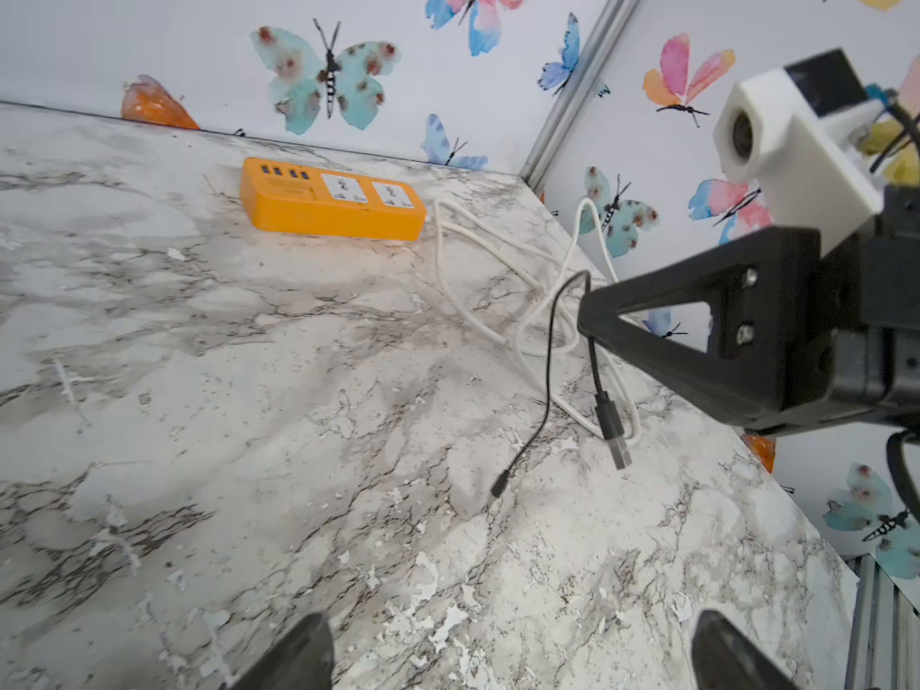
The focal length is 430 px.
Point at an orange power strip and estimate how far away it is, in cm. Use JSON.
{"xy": [294, 199], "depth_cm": 35.2}
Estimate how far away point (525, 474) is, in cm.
35.0
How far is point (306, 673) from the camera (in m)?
0.082
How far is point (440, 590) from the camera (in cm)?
26.4
